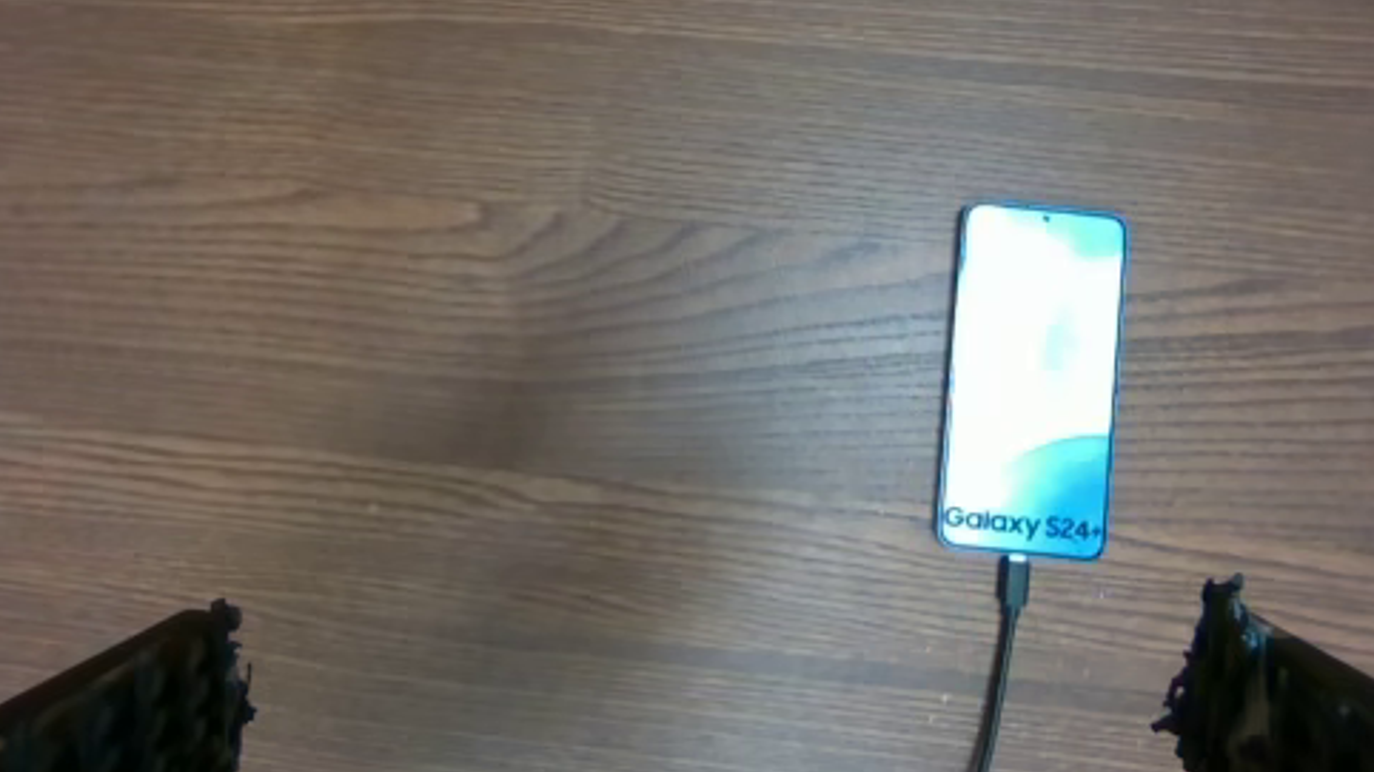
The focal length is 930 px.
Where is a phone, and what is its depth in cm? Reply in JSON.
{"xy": [1039, 277], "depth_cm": 42.1}
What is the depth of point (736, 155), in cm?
43.6
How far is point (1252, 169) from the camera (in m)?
0.432
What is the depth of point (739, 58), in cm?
44.0
